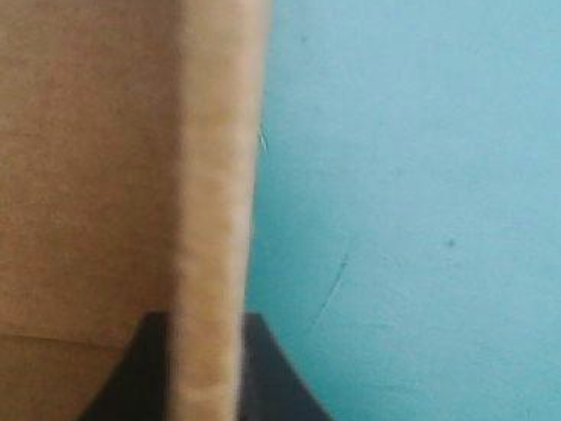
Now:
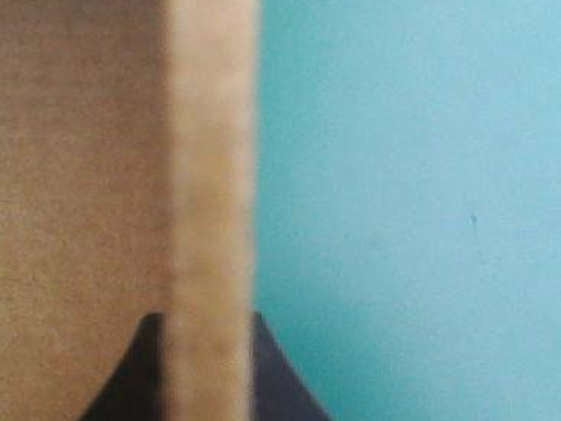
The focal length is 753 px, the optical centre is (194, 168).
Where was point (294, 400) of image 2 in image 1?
on the gripper
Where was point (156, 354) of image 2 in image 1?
on the gripper
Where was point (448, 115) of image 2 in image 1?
out of view
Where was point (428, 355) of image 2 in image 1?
out of view
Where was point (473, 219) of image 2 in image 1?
out of view
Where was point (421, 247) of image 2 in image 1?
out of view
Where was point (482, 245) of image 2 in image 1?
out of view
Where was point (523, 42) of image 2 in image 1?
out of view
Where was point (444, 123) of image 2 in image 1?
out of view
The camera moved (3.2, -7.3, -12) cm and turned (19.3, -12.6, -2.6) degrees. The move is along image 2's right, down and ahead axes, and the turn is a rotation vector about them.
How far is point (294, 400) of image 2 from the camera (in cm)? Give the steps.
In image 1: it moves with the camera, so can't triangulate
Depth ≈ 9.2 cm
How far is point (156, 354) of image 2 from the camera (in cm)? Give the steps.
In image 1: it moves with the camera, so can't triangulate
Depth ≈ 10.3 cm
